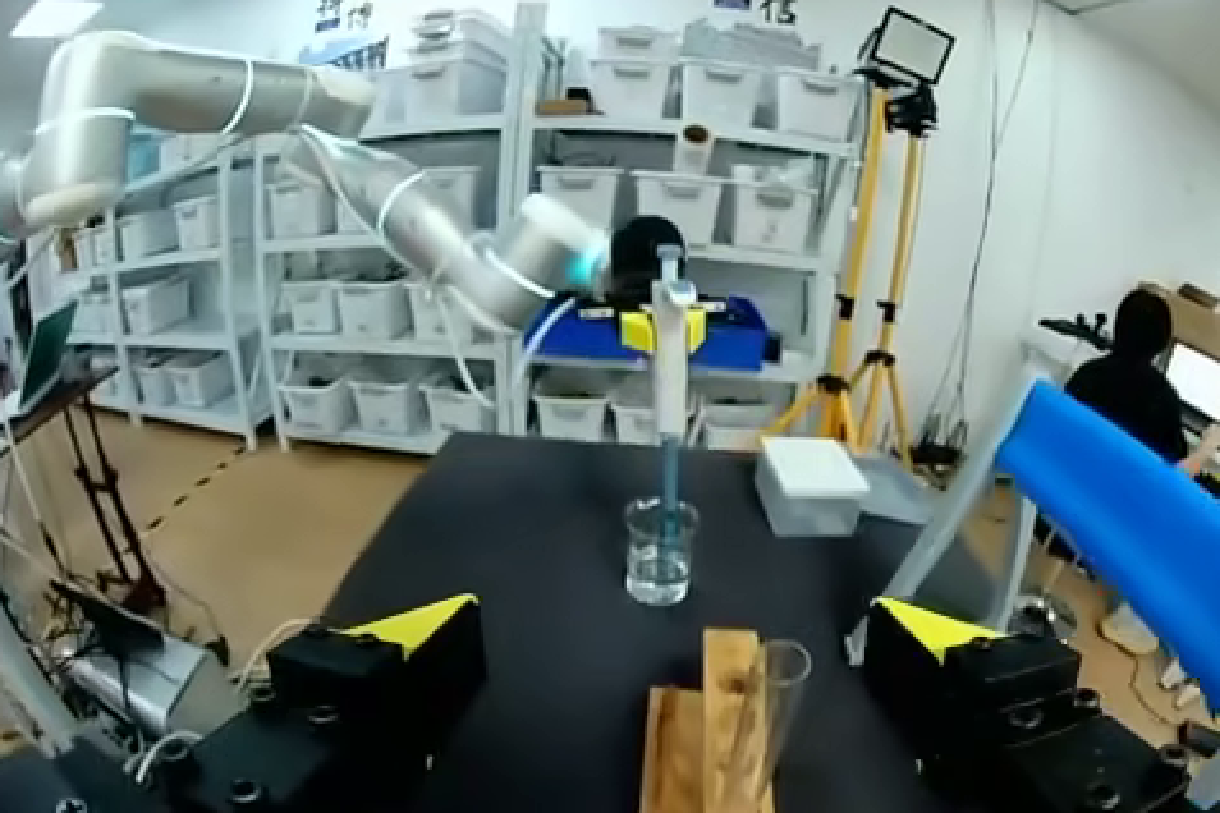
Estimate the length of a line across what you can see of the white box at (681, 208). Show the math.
Actual size ~ 25.3 cm
Endpoints: (637, 203), (716, 212)
Apparent size = sqrt((716 - 637)**2 + (212 - 203)**2) = 80 px
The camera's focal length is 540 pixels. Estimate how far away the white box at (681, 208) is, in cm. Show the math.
Depth = focal length * actual size / apparent size = 540 * 25.3 / 80 = 170.8 cm
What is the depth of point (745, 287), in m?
2.341
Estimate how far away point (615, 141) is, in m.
1.994
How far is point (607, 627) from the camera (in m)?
0.442
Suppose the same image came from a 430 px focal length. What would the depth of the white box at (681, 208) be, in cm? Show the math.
Depth = focal length * actual size / apparent size = 430 * 25.3 / 80 = 136.0 cm
